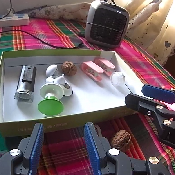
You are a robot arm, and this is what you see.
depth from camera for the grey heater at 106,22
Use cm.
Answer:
The grey heater at 106,22 sits about 35 centimetres away.
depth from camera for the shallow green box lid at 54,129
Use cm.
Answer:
The shallow green box lid at 54,129 sits about 16 centimetres away.
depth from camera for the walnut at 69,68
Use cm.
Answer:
The walnut at 69,68 sits about 23 centimetres away.
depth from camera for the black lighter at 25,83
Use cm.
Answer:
The black lighter at 25,83 sits about 18 centimetres away.
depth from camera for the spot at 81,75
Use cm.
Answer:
The spot at 81,75 sits about 26 centimetres away.
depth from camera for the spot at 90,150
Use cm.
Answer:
The spot at 90,150 sits about 9 centimetres away.
